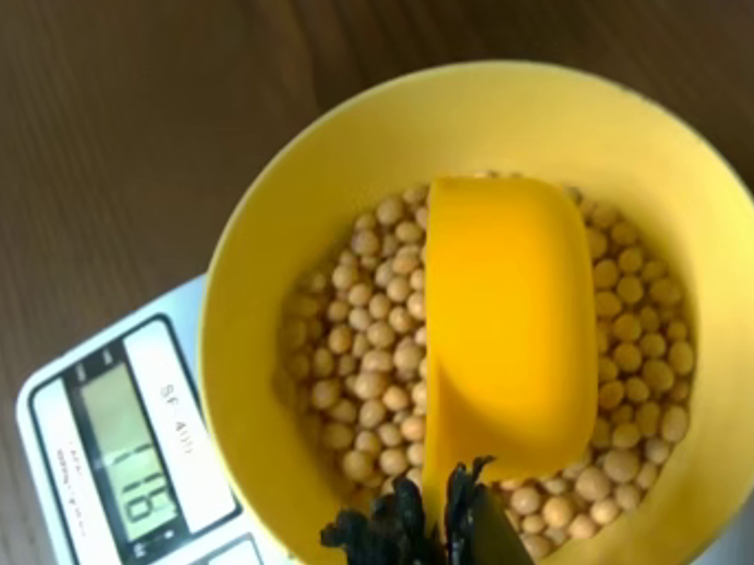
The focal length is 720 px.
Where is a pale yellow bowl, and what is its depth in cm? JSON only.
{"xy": [269, 236], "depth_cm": 16.7}
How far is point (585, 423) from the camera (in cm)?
13.2
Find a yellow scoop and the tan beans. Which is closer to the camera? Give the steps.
Yellow scoop: at (506, 324), depth ≈ 13.0 cm
Tan beans: at (642, 368), depth ≈ 16.6 cm
Comparison: 13.0 < 16.6
Closer to the camera: yellow scoop
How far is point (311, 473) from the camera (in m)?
0.167
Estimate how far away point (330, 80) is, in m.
0.267
